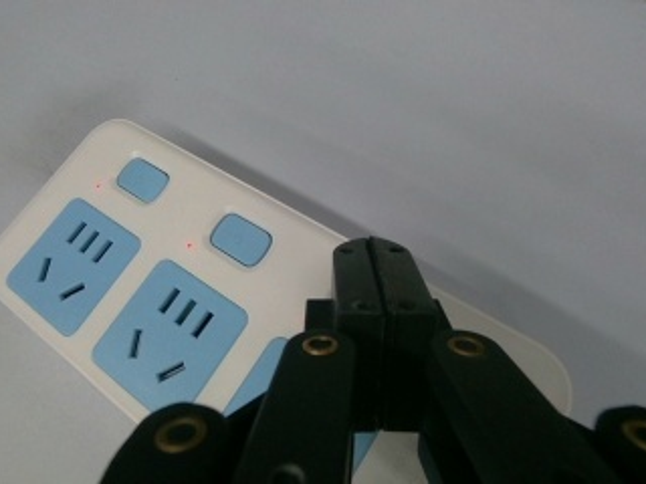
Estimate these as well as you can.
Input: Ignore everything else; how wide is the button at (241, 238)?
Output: 0.011 meters.
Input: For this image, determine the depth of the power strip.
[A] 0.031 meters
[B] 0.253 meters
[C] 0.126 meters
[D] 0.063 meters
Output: [C]
